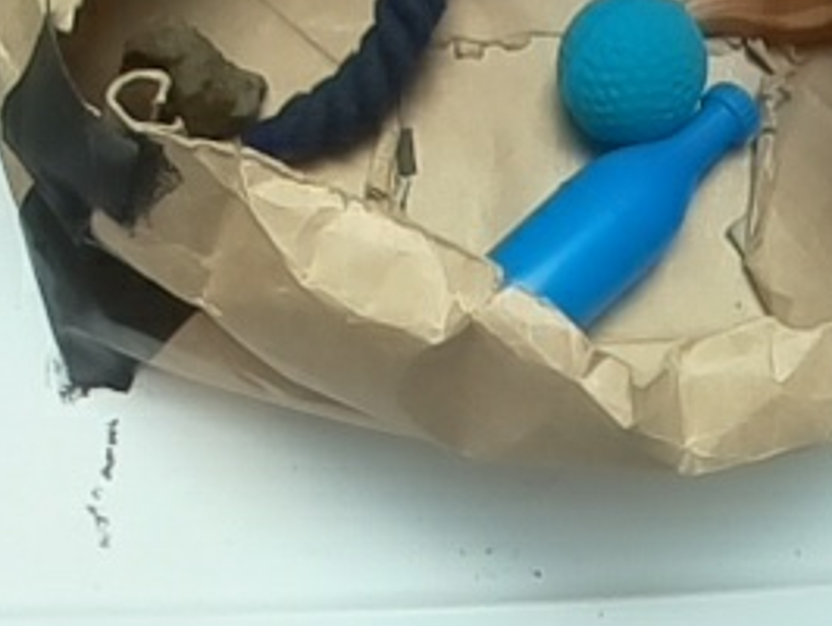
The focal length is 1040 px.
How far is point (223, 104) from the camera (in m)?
0.288
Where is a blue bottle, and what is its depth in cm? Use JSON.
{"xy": [624, 208], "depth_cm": 27.8}
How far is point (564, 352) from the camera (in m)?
0.185
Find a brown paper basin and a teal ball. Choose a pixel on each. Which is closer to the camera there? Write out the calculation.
Brown paper basin: at (408, 308), depth ≈ 18.5 cm
Teal ball: at (636, 64), depth ≈ 27.5 cm
Depths: 18.5 < 27.5
Closer to the camera: brown paper basin
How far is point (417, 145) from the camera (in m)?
0.301
